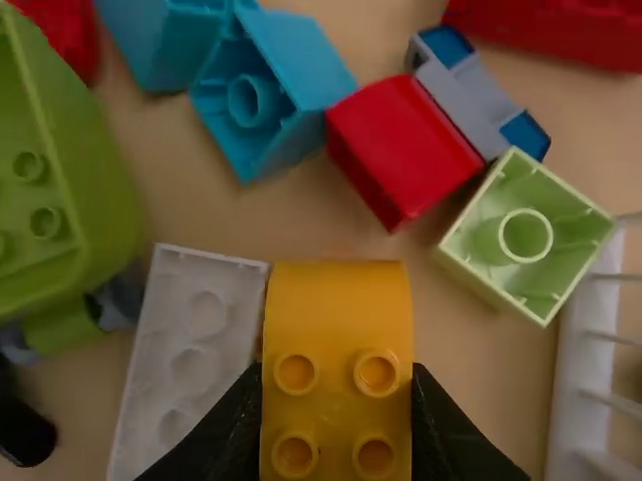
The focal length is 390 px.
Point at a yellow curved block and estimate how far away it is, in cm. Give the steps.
Pixel: (337, 330)
Edge pixels: (263, 371), (411, 371)
Span in pixels = 411 − 263 = 148 px
True span ≈ 3.1 cm
Depth = focal length × true span ÷ span in pixels = 390 × 3.1 ÷ 148 = 8.2 cm
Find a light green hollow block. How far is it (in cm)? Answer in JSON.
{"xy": [527, 237], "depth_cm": 9.9}
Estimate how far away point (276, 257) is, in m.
0.119
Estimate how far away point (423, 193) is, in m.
0.092
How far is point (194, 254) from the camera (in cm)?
10.6
